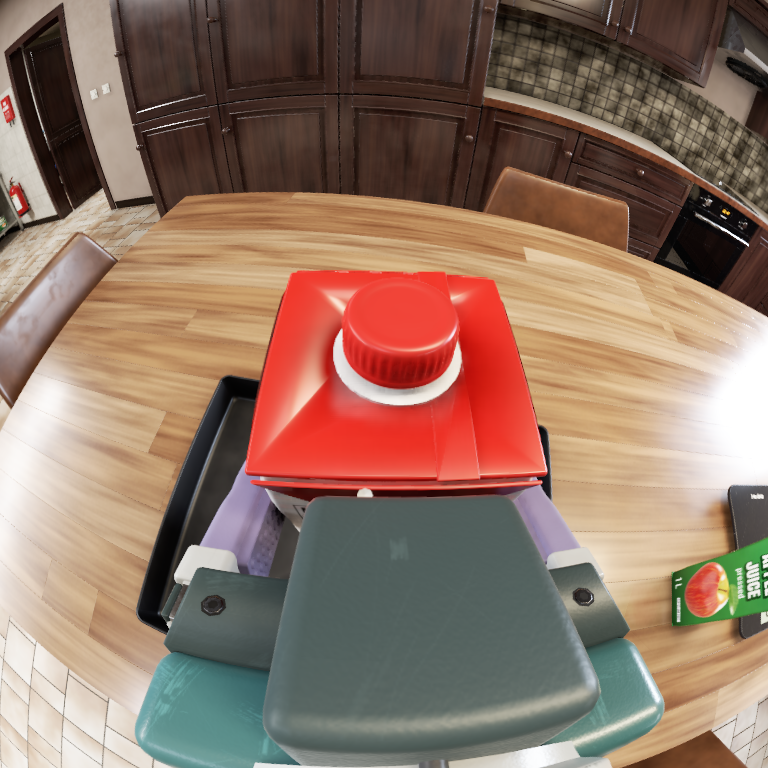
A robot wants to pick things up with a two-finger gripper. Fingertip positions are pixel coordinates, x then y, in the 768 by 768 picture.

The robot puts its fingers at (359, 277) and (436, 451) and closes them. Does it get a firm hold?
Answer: Yes

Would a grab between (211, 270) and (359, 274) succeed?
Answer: No

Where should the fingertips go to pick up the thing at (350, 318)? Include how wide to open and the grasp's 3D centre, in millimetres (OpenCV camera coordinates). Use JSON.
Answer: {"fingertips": [[299, 336], [496, 358]], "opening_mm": 49, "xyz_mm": [3, -9, 84]}

